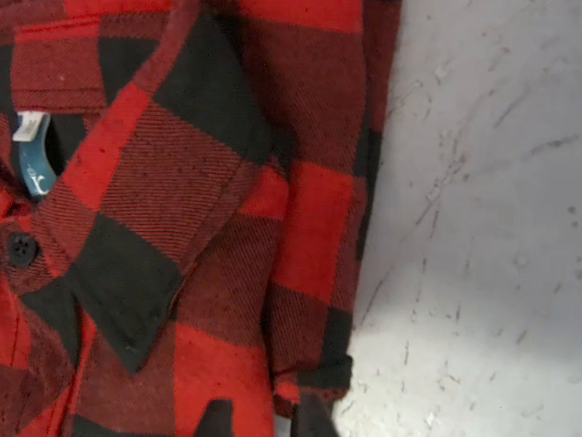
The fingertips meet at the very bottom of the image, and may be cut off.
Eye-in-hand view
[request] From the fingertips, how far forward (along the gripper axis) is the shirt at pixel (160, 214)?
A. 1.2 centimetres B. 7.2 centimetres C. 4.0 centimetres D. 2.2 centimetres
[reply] C
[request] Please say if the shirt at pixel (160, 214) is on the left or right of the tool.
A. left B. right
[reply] A
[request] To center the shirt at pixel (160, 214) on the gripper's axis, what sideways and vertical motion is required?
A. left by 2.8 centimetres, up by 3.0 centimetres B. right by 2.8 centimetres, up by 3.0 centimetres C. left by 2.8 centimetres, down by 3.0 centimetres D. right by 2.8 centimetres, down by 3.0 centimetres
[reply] A
